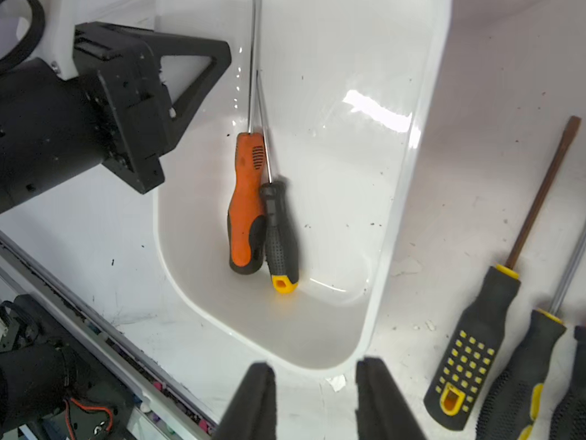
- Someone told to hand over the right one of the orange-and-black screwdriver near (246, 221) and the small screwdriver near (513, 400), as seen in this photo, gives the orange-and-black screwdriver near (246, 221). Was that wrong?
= yes
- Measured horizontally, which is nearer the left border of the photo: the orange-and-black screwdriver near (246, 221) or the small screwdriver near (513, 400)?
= the orange-and-black screwdriver
